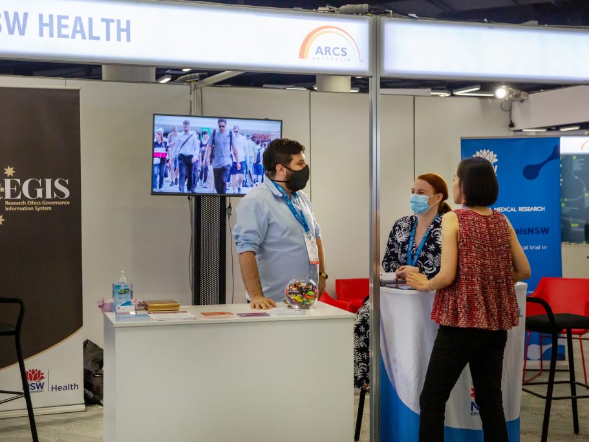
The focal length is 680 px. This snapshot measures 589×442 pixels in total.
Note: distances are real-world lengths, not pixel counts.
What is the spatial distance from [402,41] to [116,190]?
3293 mm

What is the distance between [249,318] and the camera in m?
2.89

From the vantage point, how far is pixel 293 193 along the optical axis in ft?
11.6

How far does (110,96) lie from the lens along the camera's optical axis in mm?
5578

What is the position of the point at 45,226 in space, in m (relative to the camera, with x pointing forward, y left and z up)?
(4.63, 1.71, -0.04)

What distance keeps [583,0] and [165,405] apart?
8855 millimetres

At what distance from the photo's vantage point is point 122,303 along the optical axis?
299 cm

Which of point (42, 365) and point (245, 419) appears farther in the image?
point (42, 365)

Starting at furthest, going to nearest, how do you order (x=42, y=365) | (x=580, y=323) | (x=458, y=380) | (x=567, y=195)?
(x=567, y=195) → (x=42, y=365) → (x=580, y=323) → (x=458, y=380)

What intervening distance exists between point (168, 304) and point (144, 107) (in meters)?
3.05

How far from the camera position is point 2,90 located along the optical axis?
4580mm

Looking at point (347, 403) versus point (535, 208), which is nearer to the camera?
point (347, 403)

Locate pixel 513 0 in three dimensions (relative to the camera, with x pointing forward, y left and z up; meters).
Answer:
(9.34, -3.00, 3.02)

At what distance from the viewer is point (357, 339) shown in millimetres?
3594

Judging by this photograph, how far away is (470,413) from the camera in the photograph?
3.17m

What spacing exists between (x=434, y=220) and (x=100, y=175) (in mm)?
3148

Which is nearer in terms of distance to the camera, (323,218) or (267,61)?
(267,61)

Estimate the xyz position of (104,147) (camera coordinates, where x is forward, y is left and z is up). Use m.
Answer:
(5.58, 1.57, 0.61)

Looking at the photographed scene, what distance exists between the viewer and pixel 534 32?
3.17m

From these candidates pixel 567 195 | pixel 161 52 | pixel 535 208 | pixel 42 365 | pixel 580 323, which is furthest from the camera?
pixel 567 195

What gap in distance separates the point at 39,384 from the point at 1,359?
31 centimetres

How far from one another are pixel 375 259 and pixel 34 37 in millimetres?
1692

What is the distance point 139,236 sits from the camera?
18.6ft
